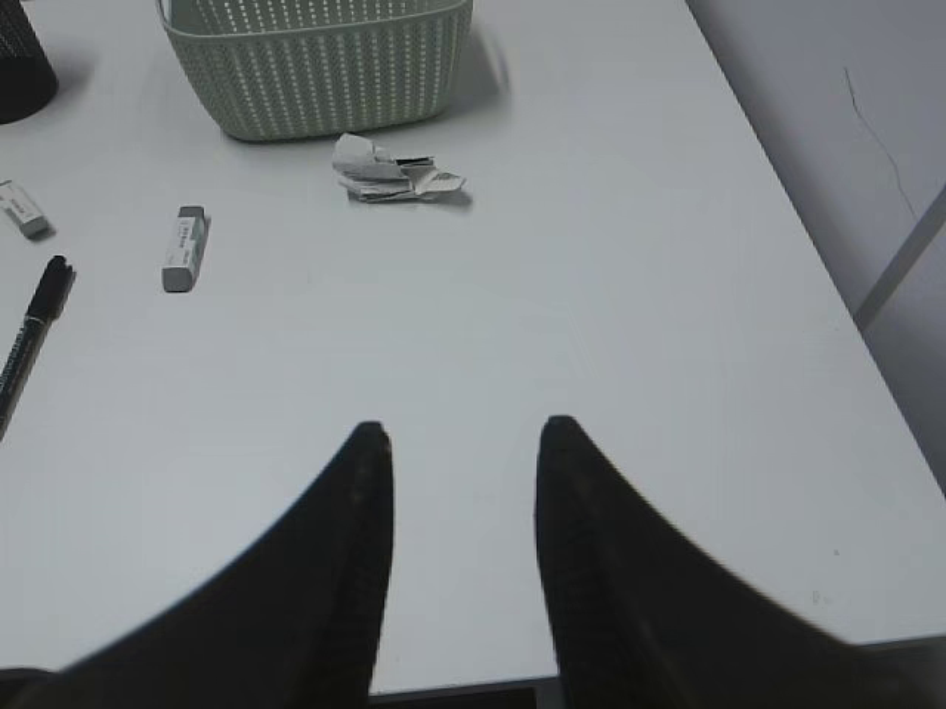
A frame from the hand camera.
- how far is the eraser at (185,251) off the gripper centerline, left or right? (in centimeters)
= left: 16.7
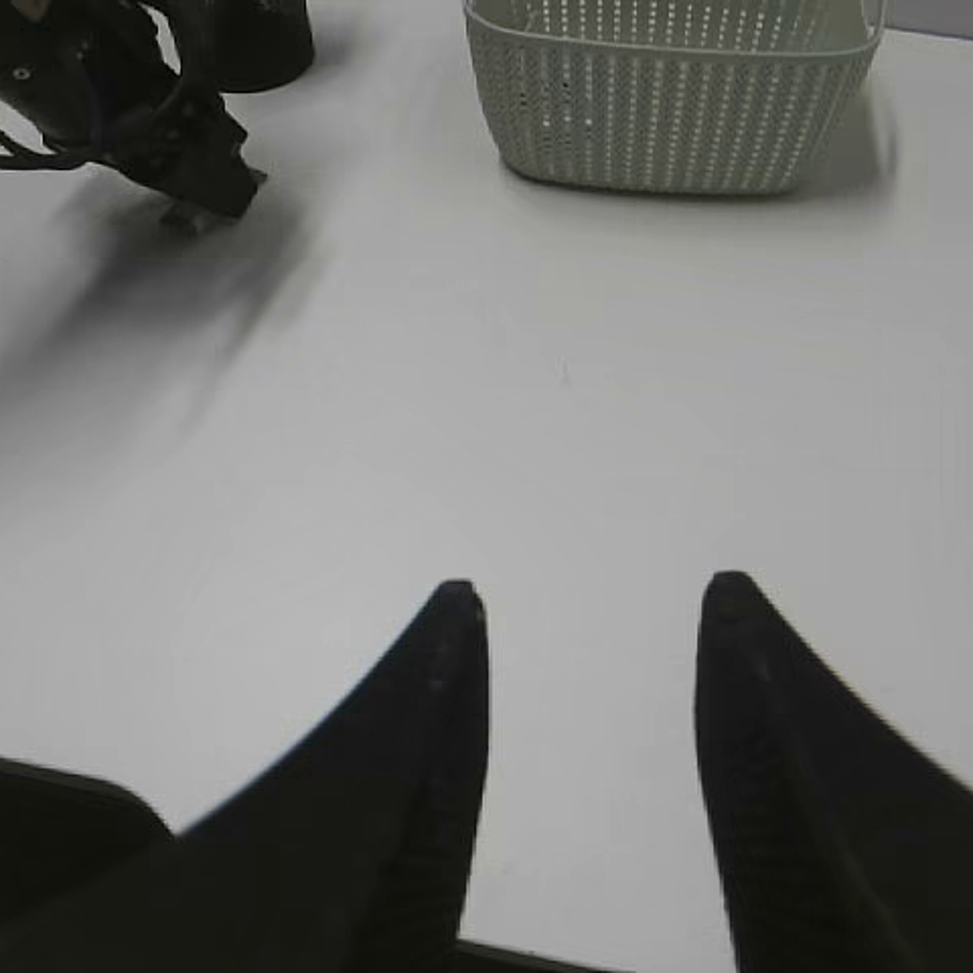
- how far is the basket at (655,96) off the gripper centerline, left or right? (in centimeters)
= right: 3.6
